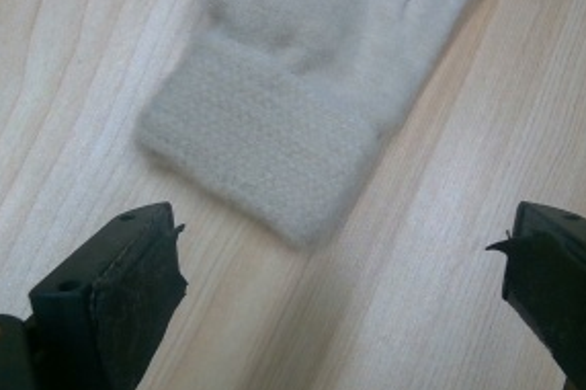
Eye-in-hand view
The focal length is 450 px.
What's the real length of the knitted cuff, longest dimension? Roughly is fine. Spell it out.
Eight centimetres.

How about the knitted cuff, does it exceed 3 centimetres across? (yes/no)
Yes.

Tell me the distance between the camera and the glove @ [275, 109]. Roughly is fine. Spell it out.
Sixteen centimetres.

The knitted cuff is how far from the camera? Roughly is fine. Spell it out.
Fifteen centimetres.

